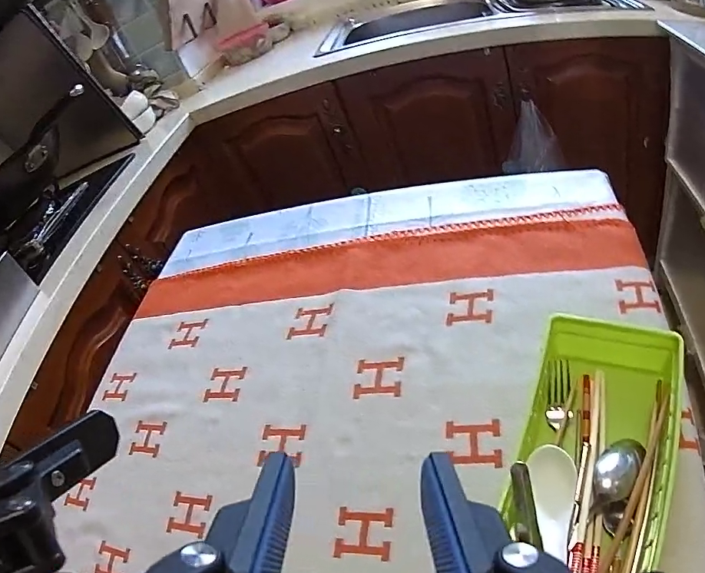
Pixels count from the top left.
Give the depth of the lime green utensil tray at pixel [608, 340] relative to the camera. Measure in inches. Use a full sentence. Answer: Along the camera's viewing axis, the lime green utensil tray at pixel [608, 340] is 13.7 inches out.
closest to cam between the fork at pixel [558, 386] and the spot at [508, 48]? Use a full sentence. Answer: Weighing the fork at pixel [558, 386] against the spot at [508, 48] for camera distance, the nearer is the fork at pixel [558, 386].
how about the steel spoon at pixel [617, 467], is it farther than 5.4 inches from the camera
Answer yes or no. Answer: Yes.
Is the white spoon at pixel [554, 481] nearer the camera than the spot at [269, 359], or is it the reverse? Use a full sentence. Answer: Of the white spoon at pixel [554, 481] and the spot at [269, 359], nearest the camera position is the white spoon at pixel [554, 481].
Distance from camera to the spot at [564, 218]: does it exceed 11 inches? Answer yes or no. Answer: Yes.
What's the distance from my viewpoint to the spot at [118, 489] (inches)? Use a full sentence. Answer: The spot at [118, 489] is at a depth of 16.8 inches.
